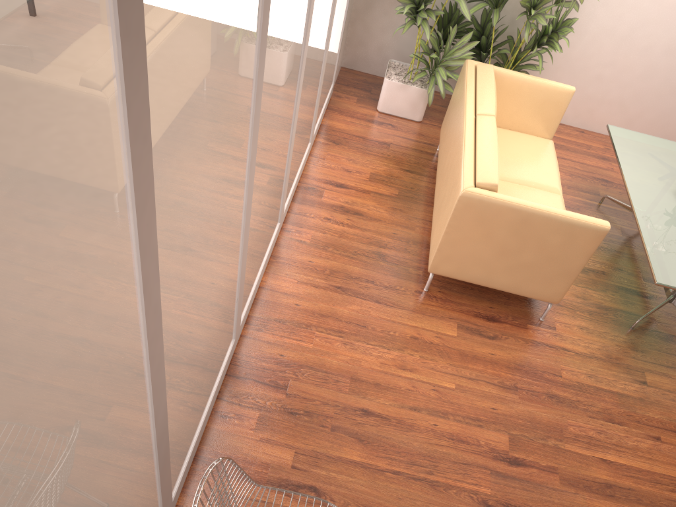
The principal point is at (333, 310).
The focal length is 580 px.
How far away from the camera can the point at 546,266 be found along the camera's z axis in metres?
3.46

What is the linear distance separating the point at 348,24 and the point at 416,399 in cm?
374

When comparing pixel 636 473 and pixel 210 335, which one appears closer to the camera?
pixel 210 335

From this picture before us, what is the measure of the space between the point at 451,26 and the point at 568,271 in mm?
2611

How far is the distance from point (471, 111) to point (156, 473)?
119 inches

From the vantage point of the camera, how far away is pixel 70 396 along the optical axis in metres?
1.12

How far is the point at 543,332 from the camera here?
3.72m

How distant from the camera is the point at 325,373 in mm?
3202

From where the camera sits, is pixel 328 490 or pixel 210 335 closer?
pixel 210 335

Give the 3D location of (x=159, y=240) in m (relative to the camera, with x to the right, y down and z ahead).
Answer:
(-0.43, -0.17, 1.42)

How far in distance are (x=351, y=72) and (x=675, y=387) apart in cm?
398

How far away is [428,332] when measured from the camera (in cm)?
354

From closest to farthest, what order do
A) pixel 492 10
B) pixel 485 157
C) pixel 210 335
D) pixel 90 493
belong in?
pixel 90 493 < pixel 210 335 < pixel 485 157 < pixel 492 10

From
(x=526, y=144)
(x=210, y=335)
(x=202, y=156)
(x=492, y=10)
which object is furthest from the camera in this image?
(x=492, y=10)

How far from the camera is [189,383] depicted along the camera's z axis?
7.27ft

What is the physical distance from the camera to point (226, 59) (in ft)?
5.29

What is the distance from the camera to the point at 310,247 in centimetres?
387

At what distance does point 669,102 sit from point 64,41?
19.7ft

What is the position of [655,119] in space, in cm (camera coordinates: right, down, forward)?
(308, -182, 557)

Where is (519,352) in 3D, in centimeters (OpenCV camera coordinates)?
(113, 26, 356)

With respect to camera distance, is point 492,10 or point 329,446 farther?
point 492,10

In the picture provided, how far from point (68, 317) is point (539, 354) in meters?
3.10

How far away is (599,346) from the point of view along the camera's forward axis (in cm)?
373
